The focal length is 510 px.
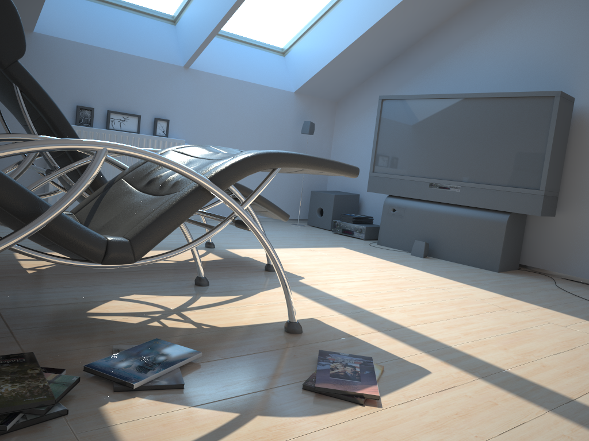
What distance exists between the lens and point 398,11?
479 centimetres

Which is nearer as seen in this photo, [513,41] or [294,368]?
[294,368]

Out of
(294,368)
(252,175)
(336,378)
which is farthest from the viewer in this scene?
(252,175)

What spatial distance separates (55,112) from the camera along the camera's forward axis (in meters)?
2.32

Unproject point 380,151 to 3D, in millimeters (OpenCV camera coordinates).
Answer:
(844, -675, 5006)

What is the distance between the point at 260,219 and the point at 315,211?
0.63 metres

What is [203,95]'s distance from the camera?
16.8 ft

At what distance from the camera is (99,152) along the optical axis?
1.47 metres

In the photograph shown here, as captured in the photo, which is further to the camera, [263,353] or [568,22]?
[568,22]

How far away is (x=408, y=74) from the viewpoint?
543cm

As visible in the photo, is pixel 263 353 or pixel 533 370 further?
pixel 533 370

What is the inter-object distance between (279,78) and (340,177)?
1378mm

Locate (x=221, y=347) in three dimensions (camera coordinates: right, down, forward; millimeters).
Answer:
(-258, 448, 1792)

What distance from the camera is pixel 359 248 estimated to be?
4.55m

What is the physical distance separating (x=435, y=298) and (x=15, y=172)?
2.22 metres

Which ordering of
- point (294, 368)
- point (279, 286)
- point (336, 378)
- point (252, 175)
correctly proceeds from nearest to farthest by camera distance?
1. point (336, 378)
2. point (294, 368)
3. point (279, 286)
4. point (252, 175)

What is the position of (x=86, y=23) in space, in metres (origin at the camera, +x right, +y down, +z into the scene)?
(-1.82, -1.72, 4.46)

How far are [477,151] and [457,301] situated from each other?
6.01ft

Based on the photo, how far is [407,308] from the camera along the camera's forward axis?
8.66 feet

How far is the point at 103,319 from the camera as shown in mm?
1945

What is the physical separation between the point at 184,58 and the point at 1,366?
13.5 feet

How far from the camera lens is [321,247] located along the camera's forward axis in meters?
4.36

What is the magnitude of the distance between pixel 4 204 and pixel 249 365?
2.86 feet
